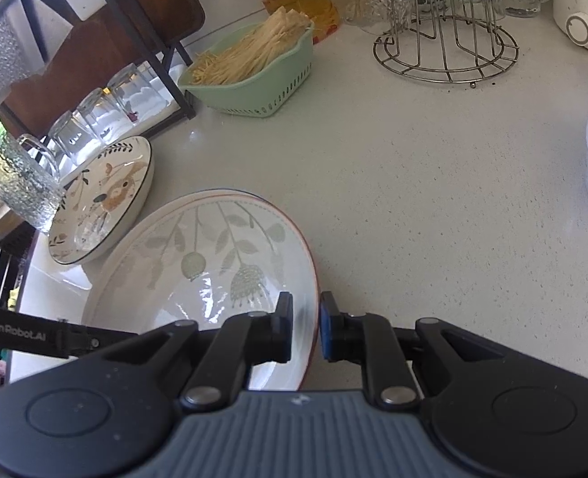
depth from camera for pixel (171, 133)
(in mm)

390 millimeters

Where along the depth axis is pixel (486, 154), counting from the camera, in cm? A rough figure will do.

21 centimeters

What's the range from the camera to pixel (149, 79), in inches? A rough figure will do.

16 inches

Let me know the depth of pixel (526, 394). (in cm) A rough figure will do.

5 centimeters

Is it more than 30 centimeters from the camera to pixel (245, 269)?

No

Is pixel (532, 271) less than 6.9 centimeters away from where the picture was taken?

No

